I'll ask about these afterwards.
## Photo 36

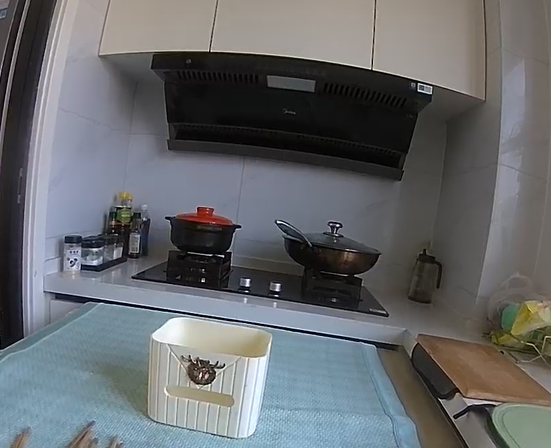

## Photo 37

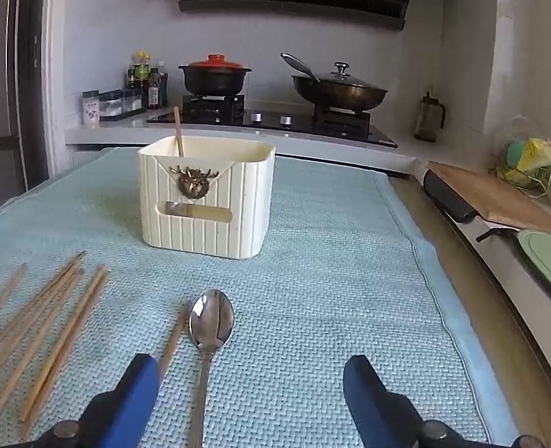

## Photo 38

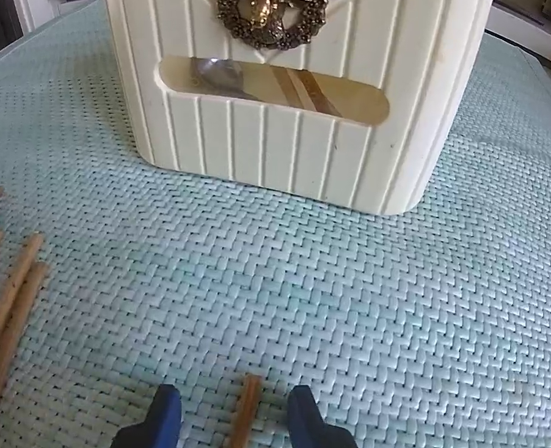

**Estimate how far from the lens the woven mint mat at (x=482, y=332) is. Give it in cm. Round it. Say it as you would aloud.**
Fourteen centimetres

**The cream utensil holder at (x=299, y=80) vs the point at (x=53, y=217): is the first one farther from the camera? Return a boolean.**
False

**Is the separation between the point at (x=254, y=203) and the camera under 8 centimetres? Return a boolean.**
False

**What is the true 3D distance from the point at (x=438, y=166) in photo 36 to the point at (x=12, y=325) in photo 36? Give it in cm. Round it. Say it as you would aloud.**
One hundred sixty-three centimetres

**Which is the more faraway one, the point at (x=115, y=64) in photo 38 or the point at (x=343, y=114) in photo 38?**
The point at (x=115, y=64) in photo 38

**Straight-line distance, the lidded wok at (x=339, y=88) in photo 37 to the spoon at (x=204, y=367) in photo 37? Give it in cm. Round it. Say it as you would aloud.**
Ninety-four centimetres

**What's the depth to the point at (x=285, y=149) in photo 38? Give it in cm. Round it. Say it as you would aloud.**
Seventeen centimetres

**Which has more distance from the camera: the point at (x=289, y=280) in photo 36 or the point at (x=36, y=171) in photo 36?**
The point at (x=289, y=280) in photo 36

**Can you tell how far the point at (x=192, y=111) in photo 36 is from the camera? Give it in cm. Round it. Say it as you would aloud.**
One hundred forty-six centimetres

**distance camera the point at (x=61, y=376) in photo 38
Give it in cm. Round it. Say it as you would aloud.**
Twelve centimetres

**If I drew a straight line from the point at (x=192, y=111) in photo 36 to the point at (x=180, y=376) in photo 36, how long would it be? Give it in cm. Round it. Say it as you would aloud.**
One hundred fifteen centimetres

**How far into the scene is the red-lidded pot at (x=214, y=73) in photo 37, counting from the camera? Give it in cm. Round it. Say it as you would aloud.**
One hundred seven centimetres

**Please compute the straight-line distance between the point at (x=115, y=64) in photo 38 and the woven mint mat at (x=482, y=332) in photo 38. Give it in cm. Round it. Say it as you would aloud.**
Thirty-four centimetres

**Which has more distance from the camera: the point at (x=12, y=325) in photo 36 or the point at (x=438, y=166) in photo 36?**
The point at (x=438, y=166) in photo 36

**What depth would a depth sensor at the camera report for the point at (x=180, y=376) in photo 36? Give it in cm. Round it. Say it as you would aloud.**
Fifty-two centimetres

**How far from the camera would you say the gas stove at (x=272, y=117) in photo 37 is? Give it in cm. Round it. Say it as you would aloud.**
One hundred eleven centimetres

